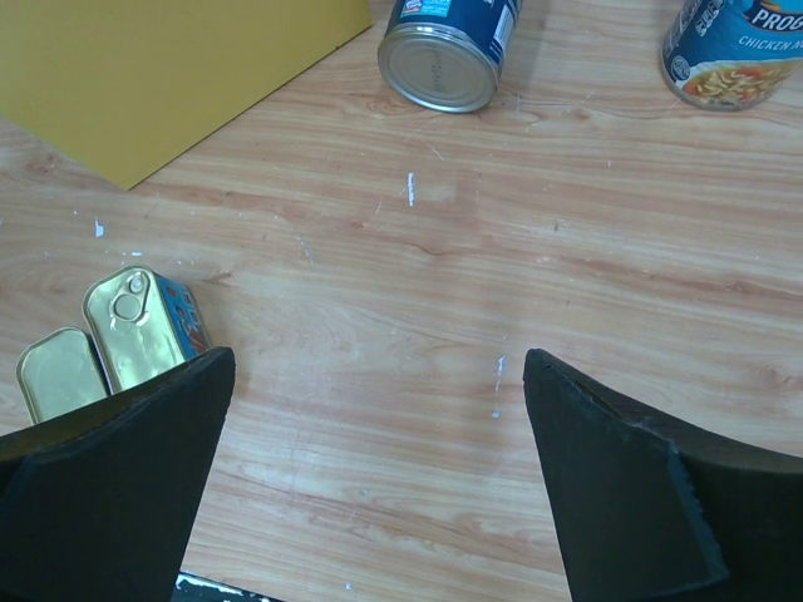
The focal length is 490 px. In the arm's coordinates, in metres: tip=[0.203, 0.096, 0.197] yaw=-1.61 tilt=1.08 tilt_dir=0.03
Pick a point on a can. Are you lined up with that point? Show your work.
Can: at (444, 47)
Where the gripper would land if lowered vertically: (423, 385)
Offset right in the image ≈ 0.021 m
Offset up in the image ≈ 0.201 m
Image right, in the arm's axes = (cos(yaw), sin(yaw)) = (cos(-1.61), sin(-1.61)) = (-0.039, -0.999)
Image up, in the arm's axes = (-sin(yaw), cos(yaw)) = (0.999, -0.039)
Move = offset right · image right + offset up · image up = 0.021 · (-0.039, -0.999) + 0.201 · (0.999, -0.039) = (0.200, -0.029) m
New position = tip + move = (0.203, 0.096) + (0.200, -0.029) = (0.403, 0.067) m
Length of the move = √(0.200² + (-0.029)²) = 0.202 m
Lined up (within 0.02 m)? 0.202 ≥ 0.02, so no
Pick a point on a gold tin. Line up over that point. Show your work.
Gold tin: at (146, 326)
Where the gripper would land if lowered vertically: (423, 385)
Offset right in the image ≈ -0.177 m
Offset up in the image ≈ 0.035 m
Image right, in the arm's axes = (cos(yaw), sin(yaw)) = (cos(-1.61), sin(-1.61)) = (-0.039, -0.999)
Image up, in the arm's axes = (-sin(yaw), cos(yaw)) = (0.999, -0.039)
Move = offset right · image right + offset up · image up = -0.177 · (-0.039, -0.999) + 0.035 · (0.999, -0.039) = (0.042, 0.175) m
New position = tip + move = (0.203, 0.096) + (0.042, 0.175) = (0.245, 0.271) m
Length of the move = √(0.042² + 0.175²) = 0.180 m
Lined up before the move (within 0.02 m)? 0.180 ≥ 0.02, so no
